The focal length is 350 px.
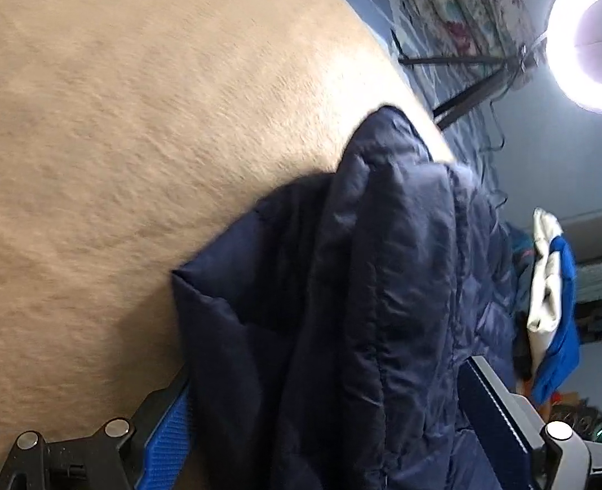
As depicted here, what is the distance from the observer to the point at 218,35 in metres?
0.17

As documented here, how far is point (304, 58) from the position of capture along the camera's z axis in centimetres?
22.4

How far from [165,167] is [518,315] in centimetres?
52.9

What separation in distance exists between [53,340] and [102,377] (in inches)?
0.80

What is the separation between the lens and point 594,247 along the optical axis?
5.906 ft

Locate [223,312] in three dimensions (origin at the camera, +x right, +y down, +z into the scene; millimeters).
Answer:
(-25, 21, 106)

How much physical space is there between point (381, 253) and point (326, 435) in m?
0.06

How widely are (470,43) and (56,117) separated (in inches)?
42.19

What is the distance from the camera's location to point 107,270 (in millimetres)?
105

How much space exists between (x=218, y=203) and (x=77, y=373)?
8.8 centimetres

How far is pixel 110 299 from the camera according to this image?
0.337 ft

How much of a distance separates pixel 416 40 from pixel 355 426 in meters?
0.73

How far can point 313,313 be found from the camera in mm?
116

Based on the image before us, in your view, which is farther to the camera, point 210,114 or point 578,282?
point 578,282

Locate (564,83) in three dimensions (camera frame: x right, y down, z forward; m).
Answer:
(0.378, -0.248, 0.355)

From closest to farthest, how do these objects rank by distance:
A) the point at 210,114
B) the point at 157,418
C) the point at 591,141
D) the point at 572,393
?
the point at 157,418
the point at 210,114
the point at 591,141
the point at 572,393

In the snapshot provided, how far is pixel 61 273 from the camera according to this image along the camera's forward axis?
0.09 metres

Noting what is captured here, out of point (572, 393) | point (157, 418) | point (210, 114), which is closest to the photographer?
point (157, 418)

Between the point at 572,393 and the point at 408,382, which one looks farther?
the point at 572,393

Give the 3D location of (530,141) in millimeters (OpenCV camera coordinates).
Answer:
(1117, -531, 1372)

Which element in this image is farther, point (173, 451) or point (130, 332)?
point (130, 332)

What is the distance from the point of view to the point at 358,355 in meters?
0.10

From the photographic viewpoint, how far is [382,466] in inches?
3.67
